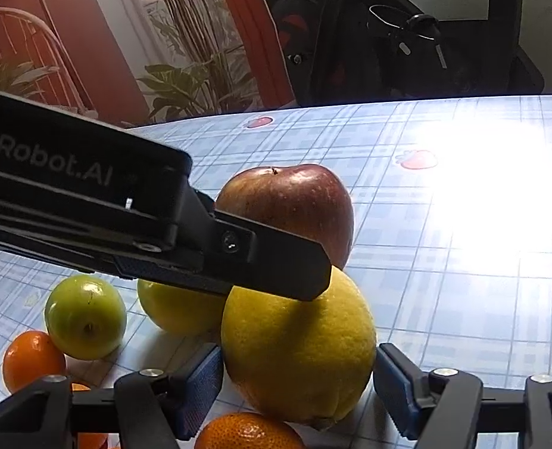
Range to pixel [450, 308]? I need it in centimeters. ~17.9 cm
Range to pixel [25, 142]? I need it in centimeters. ~7.1 cm
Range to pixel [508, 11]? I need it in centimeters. ~67.6 cm
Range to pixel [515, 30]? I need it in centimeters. ~70.2 cm
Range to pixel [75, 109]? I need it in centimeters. ~89.1 cm
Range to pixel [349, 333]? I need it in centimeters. ~12.4 cm
